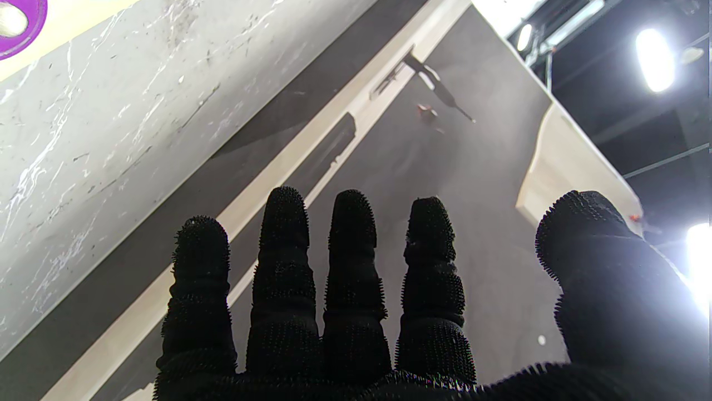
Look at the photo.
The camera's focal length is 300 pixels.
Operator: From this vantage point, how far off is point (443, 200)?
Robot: 690 millimetres
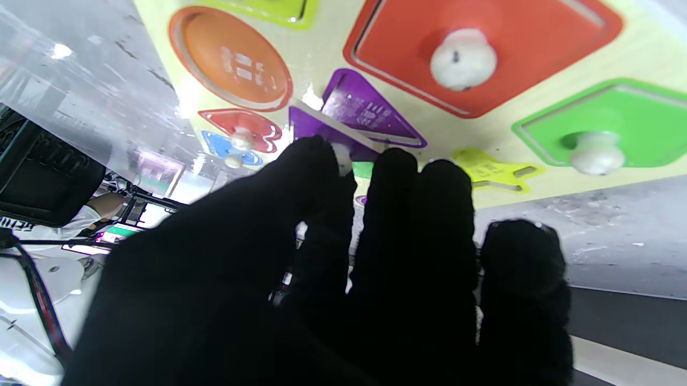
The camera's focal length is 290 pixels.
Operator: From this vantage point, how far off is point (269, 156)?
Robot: 193 millimetres
